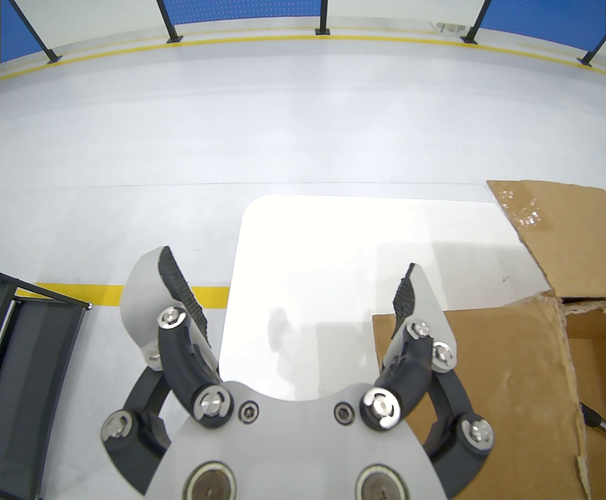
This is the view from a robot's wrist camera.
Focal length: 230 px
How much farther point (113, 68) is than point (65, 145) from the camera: 0.42 m.
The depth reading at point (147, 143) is 1.41 m.
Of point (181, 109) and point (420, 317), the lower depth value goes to point (420, 317).
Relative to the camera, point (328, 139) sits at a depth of 1.40 m.
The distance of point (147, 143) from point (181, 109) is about 0.37 m.
